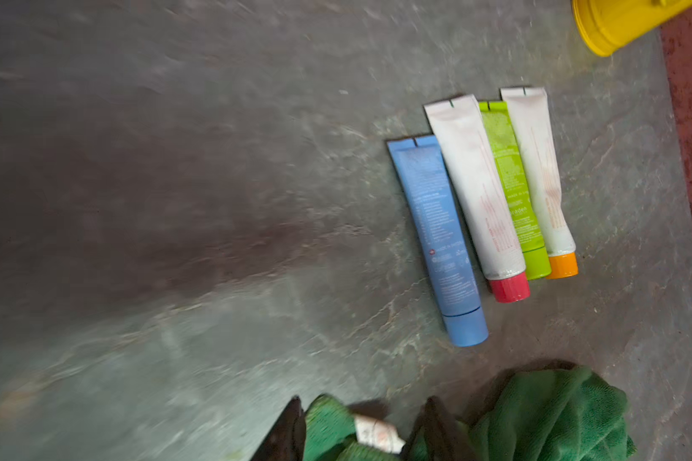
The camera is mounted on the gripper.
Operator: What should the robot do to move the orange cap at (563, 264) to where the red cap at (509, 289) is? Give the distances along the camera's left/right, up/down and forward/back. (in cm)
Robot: left: 6.1 cm, then down: 1.7 cm, then back: 2.6 cm
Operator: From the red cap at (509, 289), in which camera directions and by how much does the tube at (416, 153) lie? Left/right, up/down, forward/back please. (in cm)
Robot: left: 7.6 cm, then up: 9.7 cm, then back: 1.2 cm
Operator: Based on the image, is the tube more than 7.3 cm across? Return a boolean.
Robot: false
